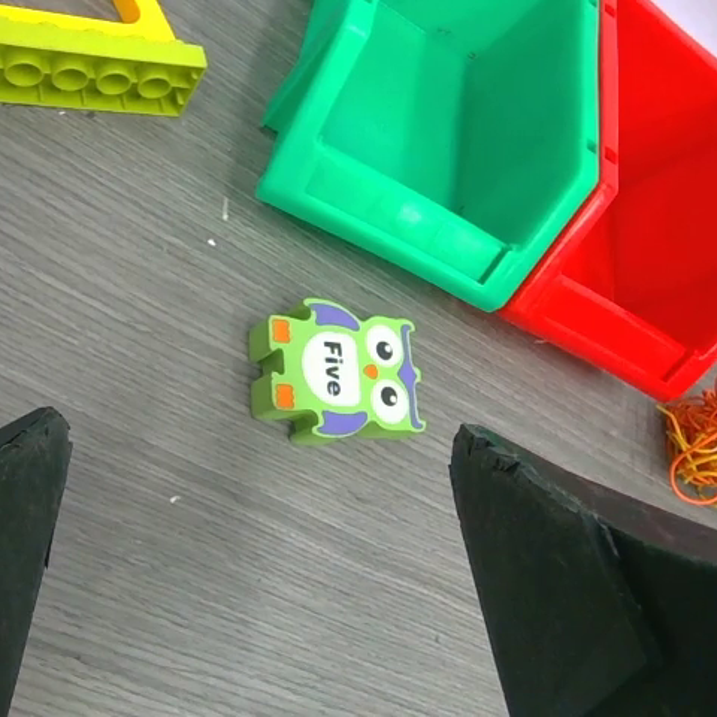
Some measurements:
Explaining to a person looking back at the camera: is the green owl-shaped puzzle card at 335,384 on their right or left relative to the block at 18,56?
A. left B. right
A
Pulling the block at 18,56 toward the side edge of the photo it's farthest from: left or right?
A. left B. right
B
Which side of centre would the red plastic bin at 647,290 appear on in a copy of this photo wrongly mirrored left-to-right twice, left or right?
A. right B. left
A
